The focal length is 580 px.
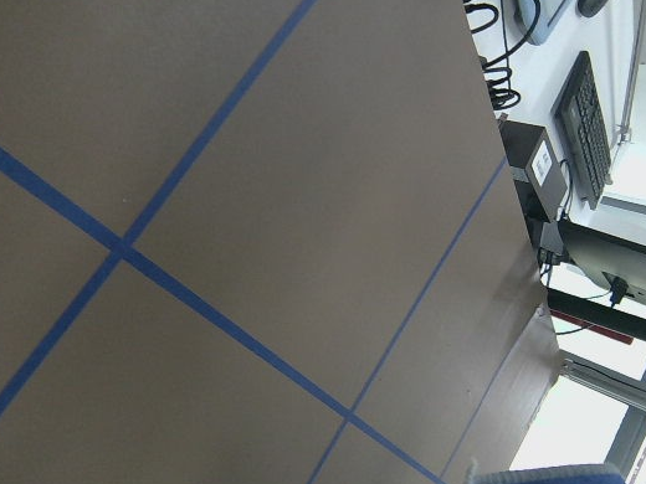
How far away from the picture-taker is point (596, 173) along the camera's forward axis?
1.355m

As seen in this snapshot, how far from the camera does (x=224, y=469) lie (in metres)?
0.528

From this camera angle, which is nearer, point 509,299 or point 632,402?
point 509,299

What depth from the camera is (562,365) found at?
137.1 centimetres

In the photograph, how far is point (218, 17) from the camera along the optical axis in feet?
1.255

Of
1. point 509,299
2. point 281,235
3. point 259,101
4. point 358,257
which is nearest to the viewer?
point 259,101

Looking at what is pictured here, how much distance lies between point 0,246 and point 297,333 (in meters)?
0.289

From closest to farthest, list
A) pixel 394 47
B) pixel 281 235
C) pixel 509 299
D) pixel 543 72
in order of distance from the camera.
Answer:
pixel 281 235, pixel 394 47, pixel 509 299, pixel 543 72

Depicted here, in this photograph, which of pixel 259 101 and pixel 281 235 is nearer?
pixel 259 101

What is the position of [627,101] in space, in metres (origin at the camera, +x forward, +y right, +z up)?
(1.375, 0.725, 0.335)

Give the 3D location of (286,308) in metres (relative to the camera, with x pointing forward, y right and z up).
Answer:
(0.527, -0.033, -0.061)

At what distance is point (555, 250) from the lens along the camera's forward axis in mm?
1209

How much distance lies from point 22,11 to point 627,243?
86.6cm

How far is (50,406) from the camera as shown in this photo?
0.373 meters

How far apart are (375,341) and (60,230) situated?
410 millimetres

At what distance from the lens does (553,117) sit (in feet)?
3.703

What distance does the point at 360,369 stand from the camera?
2.169ft

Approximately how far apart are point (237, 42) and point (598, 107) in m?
1.078

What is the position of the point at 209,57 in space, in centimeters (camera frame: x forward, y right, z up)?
(38.7, -7.6, 12.3)

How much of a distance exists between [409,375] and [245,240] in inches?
15.37

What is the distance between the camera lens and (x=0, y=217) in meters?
0.316

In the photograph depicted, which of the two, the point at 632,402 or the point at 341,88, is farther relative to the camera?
the point at 632,402

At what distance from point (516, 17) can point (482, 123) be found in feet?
0.952
